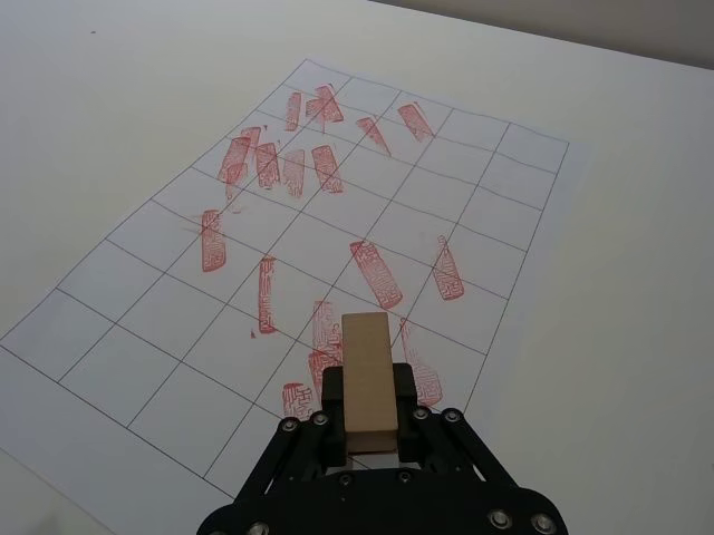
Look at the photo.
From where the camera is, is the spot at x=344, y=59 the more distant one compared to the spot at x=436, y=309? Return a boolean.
True
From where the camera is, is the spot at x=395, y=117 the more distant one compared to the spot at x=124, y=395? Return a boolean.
True
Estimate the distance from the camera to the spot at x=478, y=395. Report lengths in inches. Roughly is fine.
About 7 inches.
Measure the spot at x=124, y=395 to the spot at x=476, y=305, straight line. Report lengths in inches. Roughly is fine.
About 6 inches apart.
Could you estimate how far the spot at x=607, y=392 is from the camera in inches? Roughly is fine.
Maybe 7 inches.
